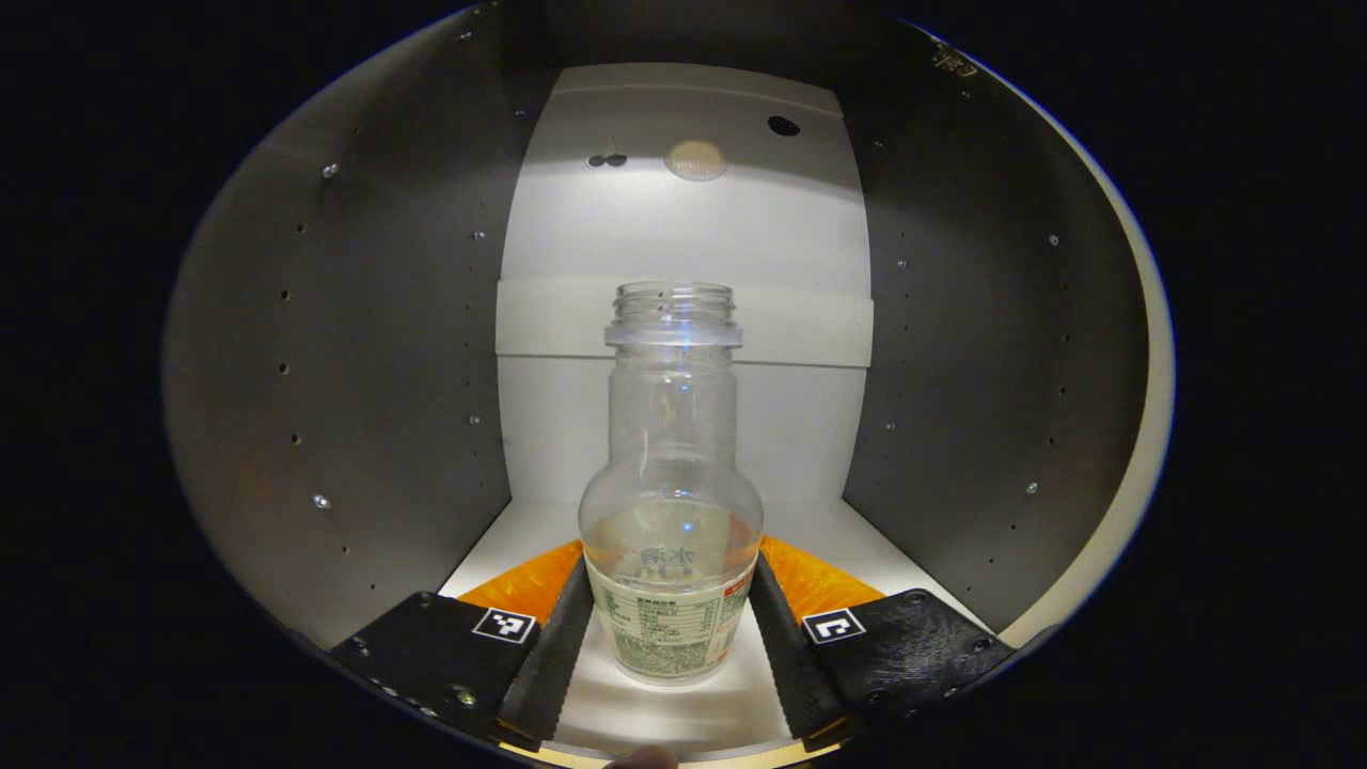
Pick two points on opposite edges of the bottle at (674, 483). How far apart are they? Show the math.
Physical span ≈ 4.8 cm
Edge pixels: (588, 483), (749, 483)
Span in the image = 749 − 588 = 161 px
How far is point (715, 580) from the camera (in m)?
0.082
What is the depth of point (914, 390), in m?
0.227
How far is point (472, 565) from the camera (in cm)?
18.8
